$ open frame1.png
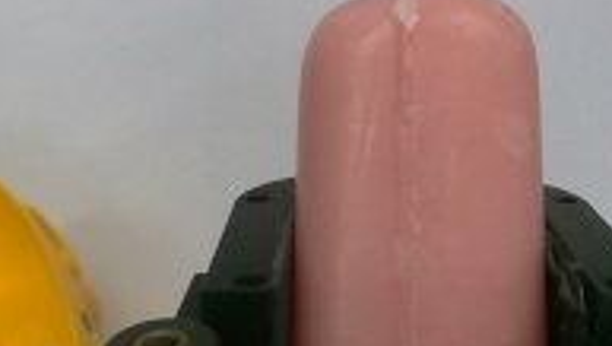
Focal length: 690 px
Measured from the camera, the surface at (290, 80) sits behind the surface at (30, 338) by 0.065 m.
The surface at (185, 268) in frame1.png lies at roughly 0.227 m from the camera.
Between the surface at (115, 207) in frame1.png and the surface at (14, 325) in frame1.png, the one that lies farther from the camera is the surface at (115, 207) in frame1.png.
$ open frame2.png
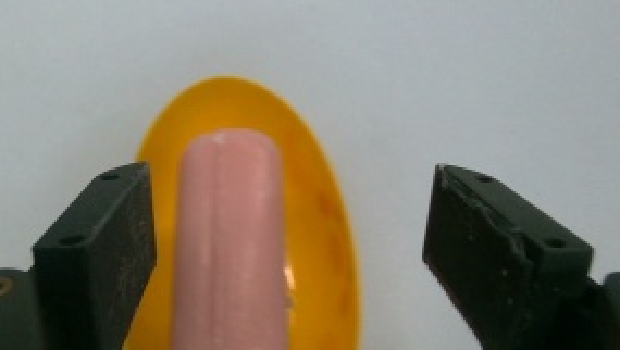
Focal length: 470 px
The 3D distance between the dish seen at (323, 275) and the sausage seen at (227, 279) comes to 0.045 m.
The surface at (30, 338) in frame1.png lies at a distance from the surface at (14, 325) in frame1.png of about 0.006 m.
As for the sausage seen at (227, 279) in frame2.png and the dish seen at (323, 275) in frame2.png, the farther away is the dish.
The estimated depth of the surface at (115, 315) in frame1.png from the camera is 0.222 m.
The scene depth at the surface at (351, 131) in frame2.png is 0.231 m.
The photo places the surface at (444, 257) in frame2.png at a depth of 0.103 m.
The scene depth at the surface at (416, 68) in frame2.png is 0.252 m.
